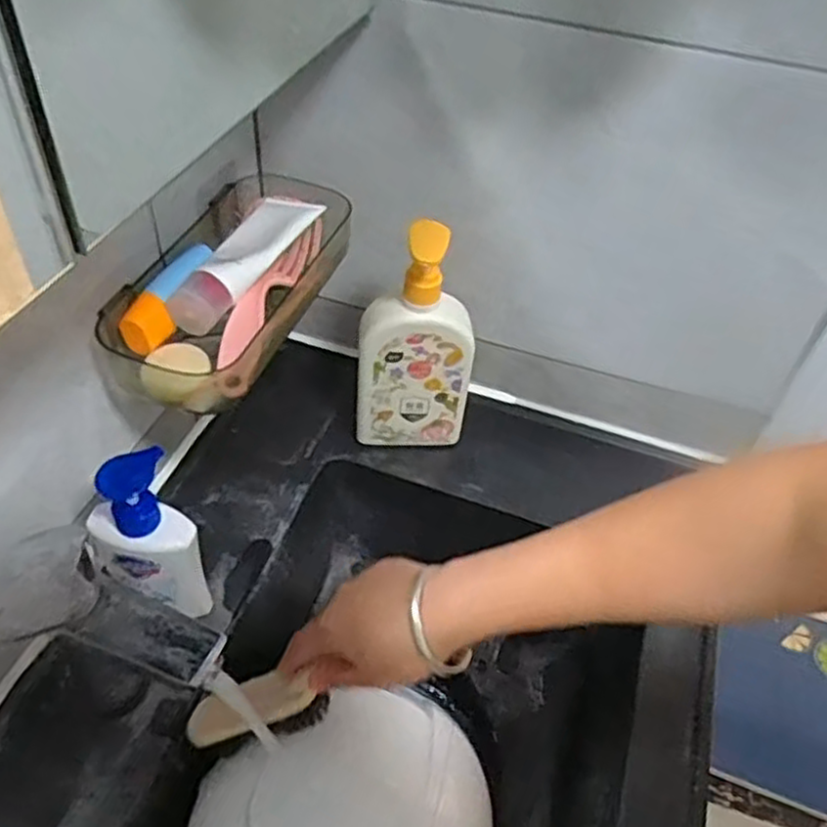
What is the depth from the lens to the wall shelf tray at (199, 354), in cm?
57.6
